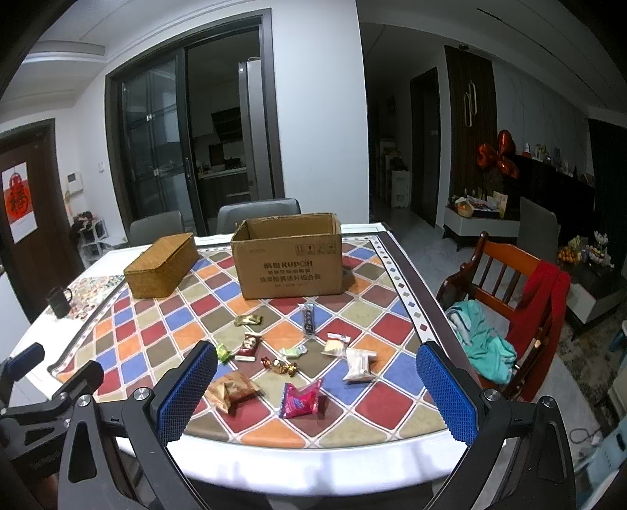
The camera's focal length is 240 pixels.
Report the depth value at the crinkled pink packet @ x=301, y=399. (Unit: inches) 11.4 in
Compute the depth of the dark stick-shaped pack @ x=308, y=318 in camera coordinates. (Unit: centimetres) 46.4 cm
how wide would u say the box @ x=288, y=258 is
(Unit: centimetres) 22.9 cm
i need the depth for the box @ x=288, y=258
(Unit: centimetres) 49.8 cm
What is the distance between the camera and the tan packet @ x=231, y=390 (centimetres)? 30.8 cm
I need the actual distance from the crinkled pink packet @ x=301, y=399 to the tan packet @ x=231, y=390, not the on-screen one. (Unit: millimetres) 106 mm
